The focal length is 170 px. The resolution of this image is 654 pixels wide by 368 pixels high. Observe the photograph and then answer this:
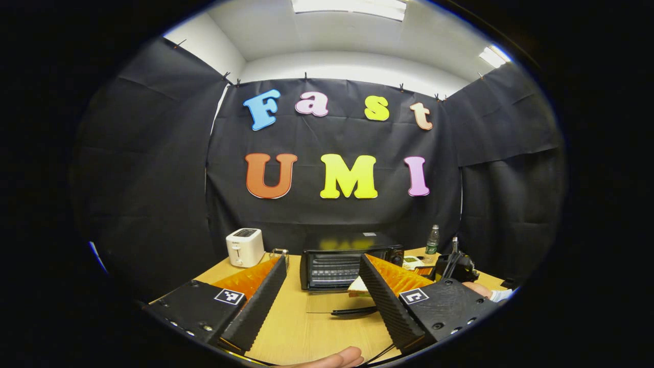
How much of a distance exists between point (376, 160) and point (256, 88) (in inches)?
39.63

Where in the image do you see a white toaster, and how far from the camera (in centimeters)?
[245,247], 54.4 centimeters

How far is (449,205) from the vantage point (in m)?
0.905

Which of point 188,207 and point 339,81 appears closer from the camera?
point 188,207

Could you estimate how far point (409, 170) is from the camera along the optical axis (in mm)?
930

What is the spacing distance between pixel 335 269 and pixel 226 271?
448 millimetres

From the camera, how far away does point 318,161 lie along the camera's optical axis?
921 mm

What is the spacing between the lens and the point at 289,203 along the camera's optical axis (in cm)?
87.9

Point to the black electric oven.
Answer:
(331, 261)

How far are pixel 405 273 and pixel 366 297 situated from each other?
1.461ft

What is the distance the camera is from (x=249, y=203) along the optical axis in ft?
2.799

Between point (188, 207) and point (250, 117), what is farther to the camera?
point (250, 117)

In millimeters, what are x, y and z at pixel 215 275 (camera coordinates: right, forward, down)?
(-421, 430, 384)

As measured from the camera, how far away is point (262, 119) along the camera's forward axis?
2.900ft

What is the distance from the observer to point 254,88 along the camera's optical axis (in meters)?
0.867

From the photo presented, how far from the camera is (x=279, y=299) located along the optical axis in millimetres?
376

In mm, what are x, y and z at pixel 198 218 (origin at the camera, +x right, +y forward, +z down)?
(-785, 771, 217)

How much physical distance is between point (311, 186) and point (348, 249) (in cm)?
52.4
